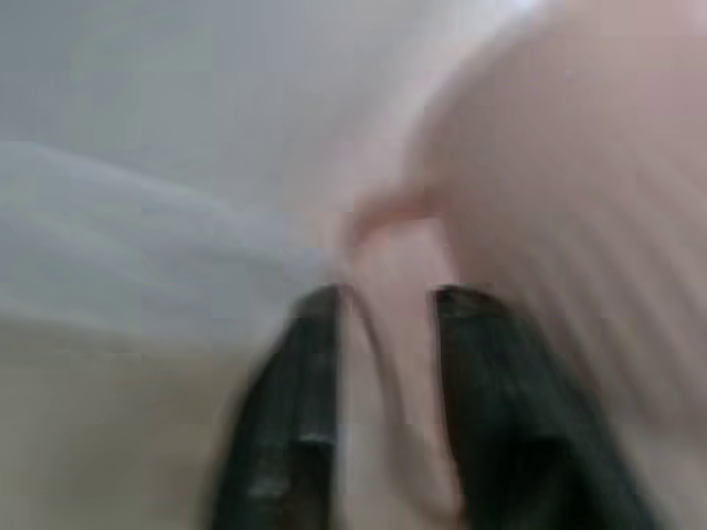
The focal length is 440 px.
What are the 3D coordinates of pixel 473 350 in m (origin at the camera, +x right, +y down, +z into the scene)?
(0.020, 0.014, 0.069)

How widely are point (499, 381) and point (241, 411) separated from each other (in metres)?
0.04

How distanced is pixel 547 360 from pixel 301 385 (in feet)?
0.13

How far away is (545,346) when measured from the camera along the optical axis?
7.1 centimetres

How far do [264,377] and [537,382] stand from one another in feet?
0.14

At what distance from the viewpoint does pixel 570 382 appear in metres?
0.07

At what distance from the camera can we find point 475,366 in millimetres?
67

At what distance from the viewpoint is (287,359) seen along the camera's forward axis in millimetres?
70

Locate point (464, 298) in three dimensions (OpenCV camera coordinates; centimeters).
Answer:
(2.2, 0.6, 8.1)

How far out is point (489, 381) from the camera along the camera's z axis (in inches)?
2.54

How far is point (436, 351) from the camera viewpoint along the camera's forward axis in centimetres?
8.1

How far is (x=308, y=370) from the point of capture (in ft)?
0.23

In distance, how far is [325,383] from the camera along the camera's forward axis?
0.226ft

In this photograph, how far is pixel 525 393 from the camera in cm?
6.2

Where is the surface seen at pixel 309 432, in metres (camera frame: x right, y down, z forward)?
(-0.005, 0.024, 0.062)
